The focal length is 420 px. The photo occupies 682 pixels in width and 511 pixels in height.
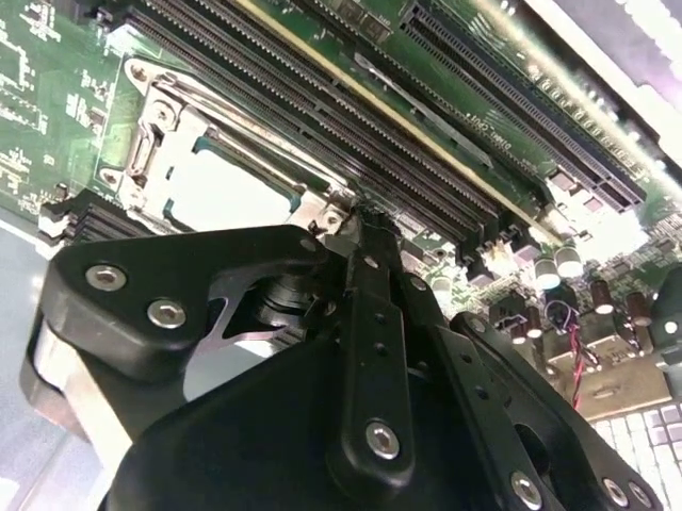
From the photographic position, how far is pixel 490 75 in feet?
0.35

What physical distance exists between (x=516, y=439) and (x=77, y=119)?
0.17 m

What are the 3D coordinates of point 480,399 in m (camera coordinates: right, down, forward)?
(0.026, 0.027, 0.079)

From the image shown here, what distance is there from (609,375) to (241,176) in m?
0.17

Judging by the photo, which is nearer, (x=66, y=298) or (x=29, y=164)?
(x=66, y=298)

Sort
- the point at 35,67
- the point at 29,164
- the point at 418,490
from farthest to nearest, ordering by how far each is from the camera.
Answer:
1. the point at 29,164
2. the point at 35,67
3. the point at 418,490

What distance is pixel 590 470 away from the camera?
7.8 centimetres

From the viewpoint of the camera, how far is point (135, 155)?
0.16 m

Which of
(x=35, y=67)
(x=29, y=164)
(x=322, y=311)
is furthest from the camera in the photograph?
(x=29, y=164)

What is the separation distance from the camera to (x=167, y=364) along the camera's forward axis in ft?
0.22

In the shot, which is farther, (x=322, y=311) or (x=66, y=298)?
(x=322, y=311)

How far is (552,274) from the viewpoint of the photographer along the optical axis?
15.5 centimetres

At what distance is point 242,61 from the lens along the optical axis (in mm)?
127

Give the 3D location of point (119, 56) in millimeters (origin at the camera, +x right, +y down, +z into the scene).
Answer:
(-71, -64, 136)

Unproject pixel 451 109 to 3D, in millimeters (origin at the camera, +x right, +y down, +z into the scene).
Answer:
(34, -43, 126)

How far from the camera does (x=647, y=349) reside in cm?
16.3

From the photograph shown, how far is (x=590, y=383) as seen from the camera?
0.18 metres

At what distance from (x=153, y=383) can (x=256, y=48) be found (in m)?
0.10

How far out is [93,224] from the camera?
0.19 meters

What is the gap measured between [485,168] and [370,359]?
0.08 meters

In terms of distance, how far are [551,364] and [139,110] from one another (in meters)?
0.19

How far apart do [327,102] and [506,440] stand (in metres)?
0.10

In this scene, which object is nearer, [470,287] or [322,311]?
[322,311]
